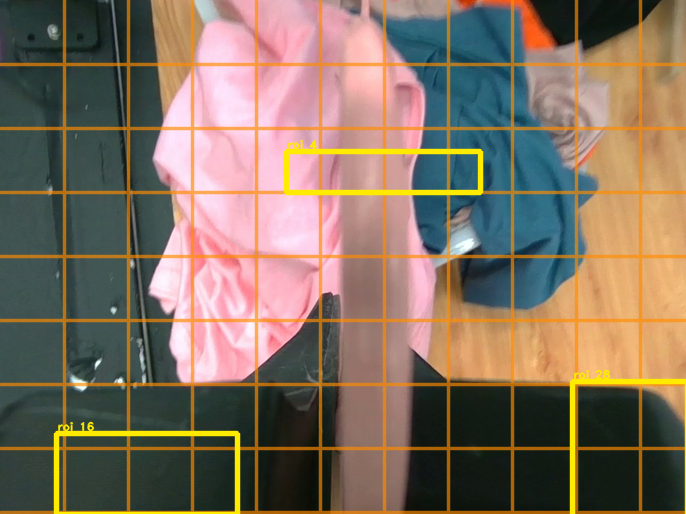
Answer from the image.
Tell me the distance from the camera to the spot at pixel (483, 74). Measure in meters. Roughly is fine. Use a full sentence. The picture puts the spot at pixel (483, 74) at a depth of 0.41 m.
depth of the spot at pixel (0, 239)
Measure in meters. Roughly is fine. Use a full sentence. From the lens, the spot at pixel (0, 239) is about 0.40 m away.
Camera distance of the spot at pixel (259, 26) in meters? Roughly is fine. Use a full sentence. The range from the camera to the spot at pixel (259, 26) is 0.39 m.
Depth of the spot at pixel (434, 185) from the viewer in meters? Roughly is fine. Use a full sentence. The camera is separated from the spot at pixel (434, 185) by 0.40 m.
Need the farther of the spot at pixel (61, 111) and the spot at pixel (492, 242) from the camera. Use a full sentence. In this photo, of the spot at pixel (61, 111) and the spot at pixel (492, 242), the more distant one is the spot at pixel (61, 111).
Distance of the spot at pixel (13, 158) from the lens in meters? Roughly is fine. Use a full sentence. Looking through the camera, the spot at pixel (13, 158) is about 0.41 m away.
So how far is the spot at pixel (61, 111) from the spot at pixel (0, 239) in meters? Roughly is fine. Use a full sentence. A string stretched from the spot at pixel (61, 111) to the spot at pixel (0, 239) would measure 0.13 m.
